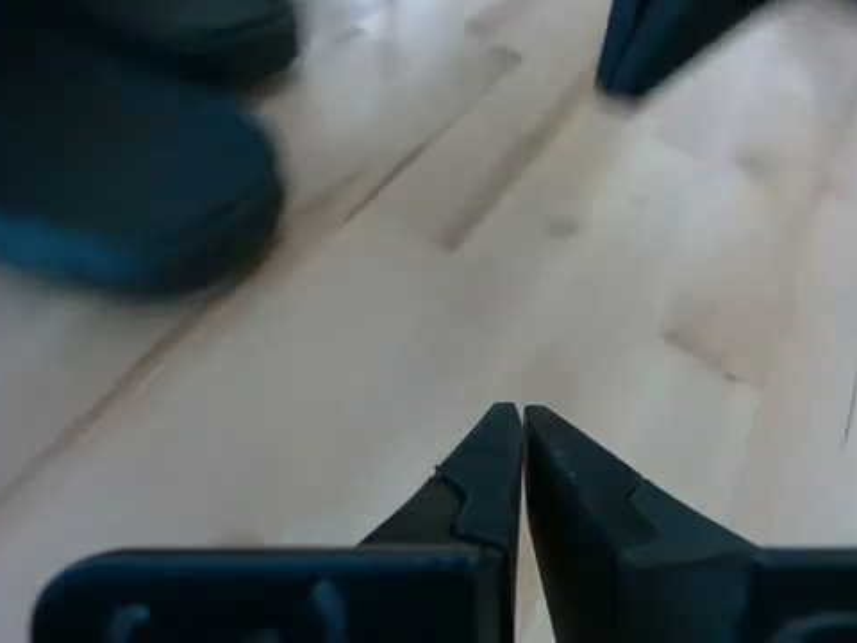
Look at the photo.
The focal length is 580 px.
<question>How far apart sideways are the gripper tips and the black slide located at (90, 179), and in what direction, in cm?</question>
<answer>About 13.5 cm to the left.</answer>
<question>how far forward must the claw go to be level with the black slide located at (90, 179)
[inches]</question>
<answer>The black slide located at (90, 179): 3.8 in.</answer>
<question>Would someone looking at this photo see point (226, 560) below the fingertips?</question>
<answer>Yes.</answer>
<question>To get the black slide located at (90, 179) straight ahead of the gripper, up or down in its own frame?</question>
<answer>You'd move up.</answer>
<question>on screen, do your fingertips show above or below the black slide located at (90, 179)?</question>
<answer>In the shot, the fingertips are below the black slide located at (90, 179).</answer>
